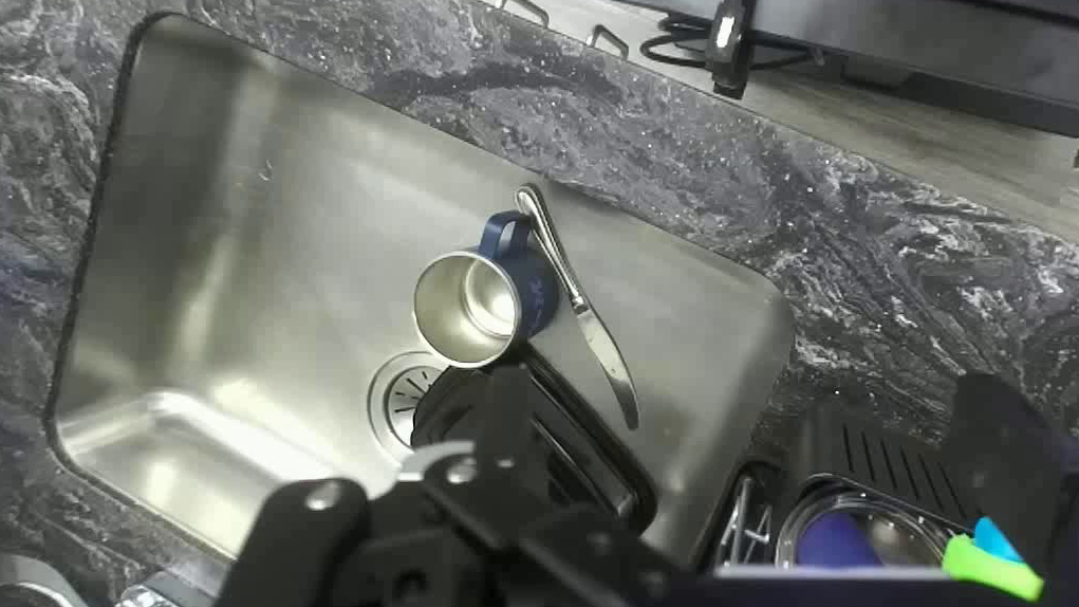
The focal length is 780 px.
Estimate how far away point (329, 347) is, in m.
0.737
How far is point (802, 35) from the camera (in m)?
0.493
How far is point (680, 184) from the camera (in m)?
0.492
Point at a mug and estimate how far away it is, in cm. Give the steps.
Pixel: (473, 320)
Edges: (419, 336), (541, 256)
Size in pixels = √((541 - 419)² + (336 - 256)²) = 146 px
Actual size ≈ 11.7 cm
Distance from the camera = focal length × actual size / size in pixels = 780 × 11.7 / 146 = 62.5 cm
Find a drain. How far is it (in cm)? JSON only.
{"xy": [404, 379], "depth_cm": 72.1}
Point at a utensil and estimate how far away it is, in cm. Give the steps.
Pixel: (531, 202)
Edges: (522, 185), (639, 420)
Size in pixels = √((639 - 522)² + (420 - 185)²) = 263 px
Actual size ≈ 22.2 cm
Distance from the camera = focal length × actual size / size in pixels = 780 × 22.2 / 263 = 65.8 cm
